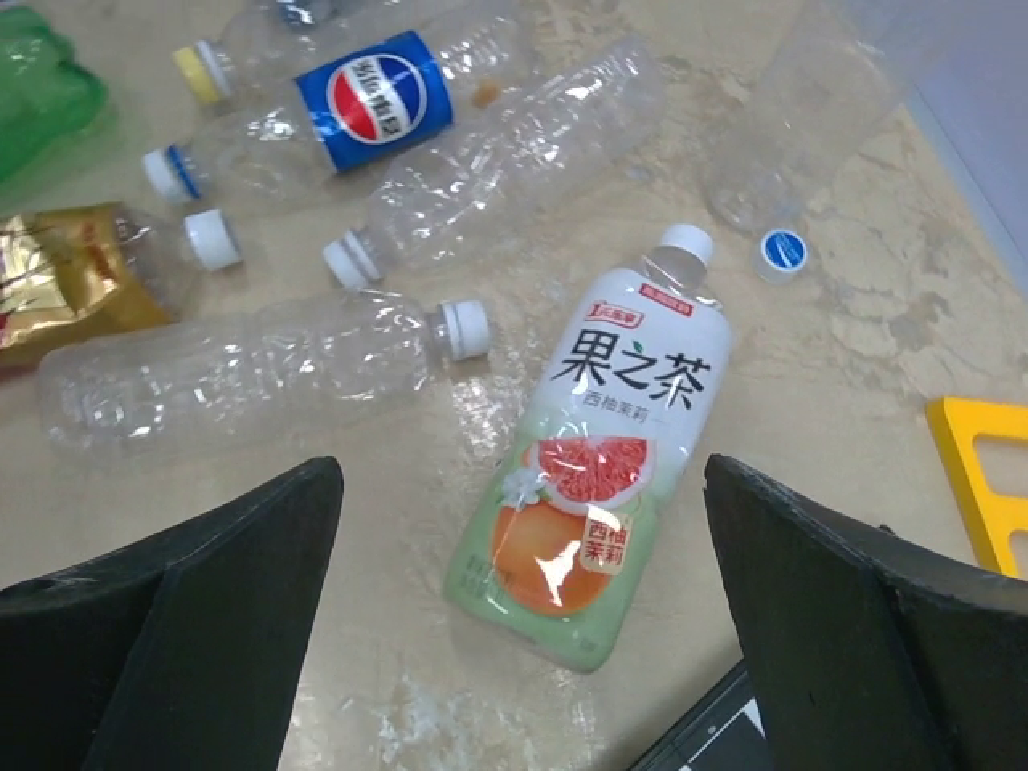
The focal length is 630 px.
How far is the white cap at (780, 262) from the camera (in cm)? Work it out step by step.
Physical size ≈ 3.2 cm
Opposite edges: (780, 230), (780, 283)
Apparent size = 283 - 230 = 53 px
Depth = focal length * physical size / apparent size = 630 * 3.2 / 53 = 38.0 cm
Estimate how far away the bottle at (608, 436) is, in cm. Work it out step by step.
Physical size ≈ 7.4 cm
Opposite edges: (530, 401), (683, 470)
Apparent size = sqrt((683 - 530)^2 + (470 - 401)^2) = 168 px
Depth = focal length * physical size / apparent size = 630 * 7.4 / 168 = 27.8 cm
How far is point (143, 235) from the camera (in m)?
0.32
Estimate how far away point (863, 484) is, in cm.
35.7
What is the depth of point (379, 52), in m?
0.35
